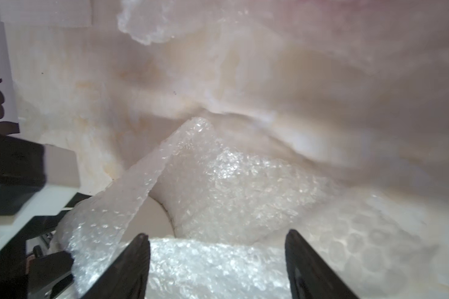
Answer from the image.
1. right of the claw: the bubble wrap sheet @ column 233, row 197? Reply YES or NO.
YES
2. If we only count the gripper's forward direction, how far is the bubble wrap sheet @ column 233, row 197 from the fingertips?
65 mm
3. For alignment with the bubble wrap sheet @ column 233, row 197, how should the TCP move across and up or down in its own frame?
right by 12 mm and down by 35 mm
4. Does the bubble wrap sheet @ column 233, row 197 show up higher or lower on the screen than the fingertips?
higher
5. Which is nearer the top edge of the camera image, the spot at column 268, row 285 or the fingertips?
the fingertips
